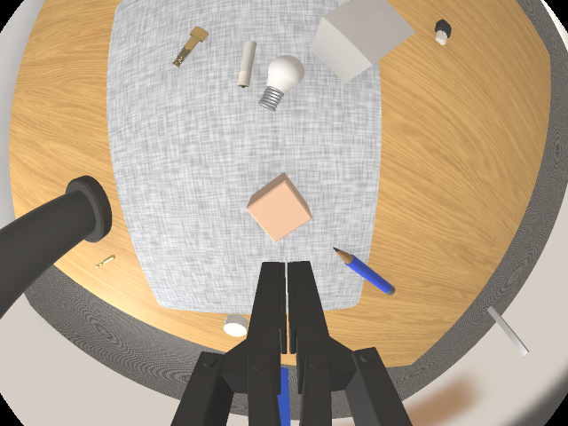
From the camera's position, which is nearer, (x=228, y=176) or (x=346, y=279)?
(x=228, y=176)

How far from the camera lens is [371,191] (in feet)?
0.660

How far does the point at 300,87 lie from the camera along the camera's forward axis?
0.164 meters

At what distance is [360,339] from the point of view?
29.7cm

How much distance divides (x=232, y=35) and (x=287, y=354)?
0.445 metres

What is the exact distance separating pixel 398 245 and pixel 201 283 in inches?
9.81

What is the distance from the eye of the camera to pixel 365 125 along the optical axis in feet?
0.581

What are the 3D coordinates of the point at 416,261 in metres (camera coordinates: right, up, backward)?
(0.179, -0.065, -0.238)

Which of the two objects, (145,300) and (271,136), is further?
(145,300)

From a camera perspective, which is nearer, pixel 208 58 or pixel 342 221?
pixel 208 58

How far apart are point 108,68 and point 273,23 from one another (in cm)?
19.2

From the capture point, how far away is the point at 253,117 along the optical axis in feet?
0.569

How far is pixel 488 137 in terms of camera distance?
0.572 ft

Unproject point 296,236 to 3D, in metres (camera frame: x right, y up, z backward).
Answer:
(0.013, -0.025, -0.218)

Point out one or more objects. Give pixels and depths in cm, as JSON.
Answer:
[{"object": "bulb", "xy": [281, 80], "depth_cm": 13.9}, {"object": "cube", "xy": [279, 208], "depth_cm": 16.4}, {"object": "battery", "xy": [247, 64], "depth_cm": 14.6}, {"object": "plug", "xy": [438, 35], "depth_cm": 12.5}, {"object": "marker", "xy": [366, 272], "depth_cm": 22.2}, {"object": "bolt", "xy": [191, 44], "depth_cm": 13.3}]

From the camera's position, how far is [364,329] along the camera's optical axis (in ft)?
0.939

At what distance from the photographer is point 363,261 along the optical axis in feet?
0.764

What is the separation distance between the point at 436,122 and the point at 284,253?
0.227m
